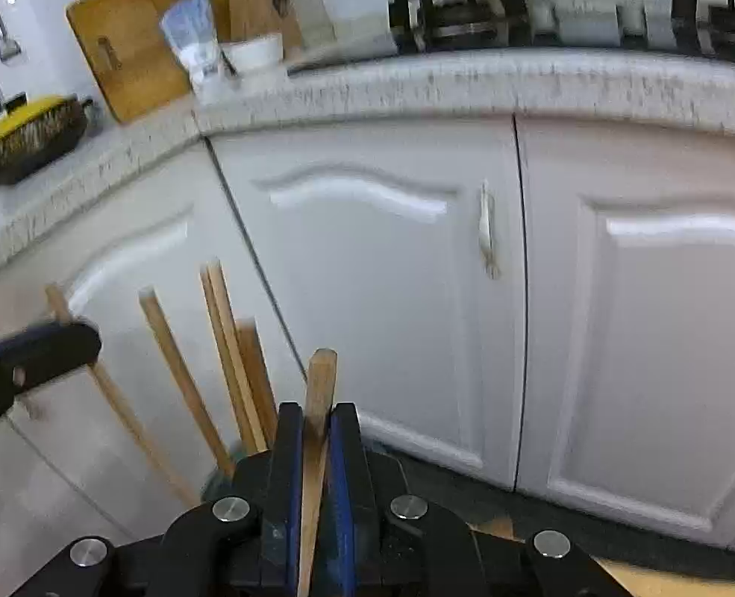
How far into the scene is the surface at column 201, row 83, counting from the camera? 80.3cm
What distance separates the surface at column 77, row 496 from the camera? 53.4cm
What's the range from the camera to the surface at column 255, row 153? 59.6cm
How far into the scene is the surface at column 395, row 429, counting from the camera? 86.5cm
